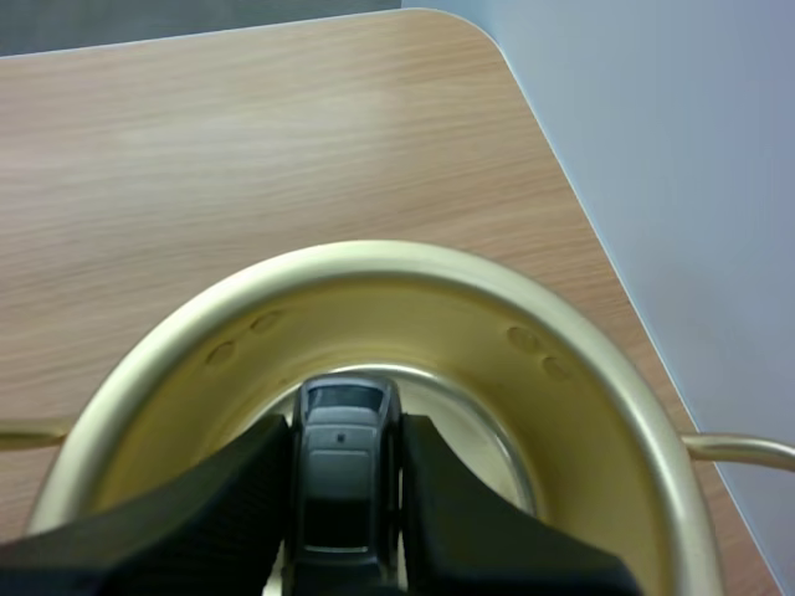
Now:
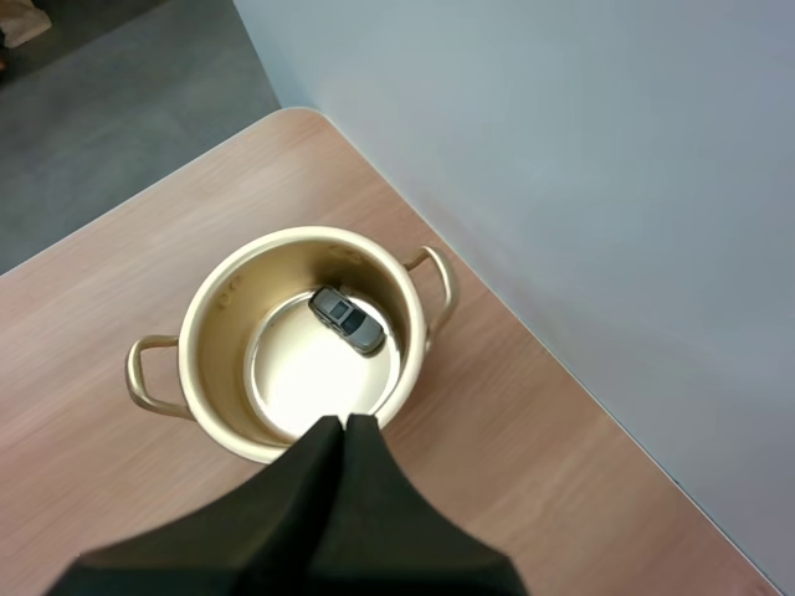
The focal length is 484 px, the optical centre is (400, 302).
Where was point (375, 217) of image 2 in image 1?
[546, 261]
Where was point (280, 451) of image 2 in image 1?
out of view
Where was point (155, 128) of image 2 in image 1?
[203, 5]
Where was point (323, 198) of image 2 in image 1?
[462, 186]
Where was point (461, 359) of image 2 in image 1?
out of view
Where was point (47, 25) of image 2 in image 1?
out of view
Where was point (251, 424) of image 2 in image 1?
out of view
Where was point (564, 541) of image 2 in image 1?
out of view
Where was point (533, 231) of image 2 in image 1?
out of view
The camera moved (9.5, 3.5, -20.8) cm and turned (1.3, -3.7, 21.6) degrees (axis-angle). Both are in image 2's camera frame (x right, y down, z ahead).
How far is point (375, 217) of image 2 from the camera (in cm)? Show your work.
Same point in image 1: (546, 261)
Lens distortion: small
Corrected for the turn = (546, 261) rotated by (-1.3, 3.7, -21.6) degrees = (556, 213)
Shift in x = 556 − 375 = 181 px
Pixels from centre = 556 − 400 = 156 px
Depth = (focal length × move right − pixels from centre × move ahead) ÷ shift = (484 × 9.5 − 156 × (-20.8)) ÷ 181 = (4598 − (-3244.8)) ÷ 181 = 7842.8 ÷ 181 = 43.3 cm
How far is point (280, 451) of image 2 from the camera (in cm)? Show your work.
Same point in image 1: out of view, so can't triangulate
Estimated depth ≈ 28.7 cm
